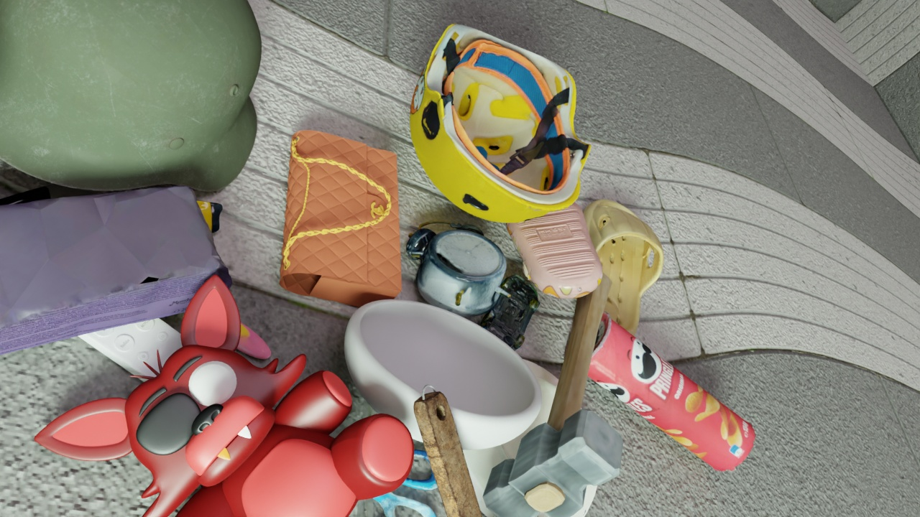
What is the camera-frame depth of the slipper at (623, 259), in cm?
85.2
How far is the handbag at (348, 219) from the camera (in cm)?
63.8
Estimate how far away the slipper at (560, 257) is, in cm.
76.5
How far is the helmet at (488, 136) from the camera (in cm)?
76.1
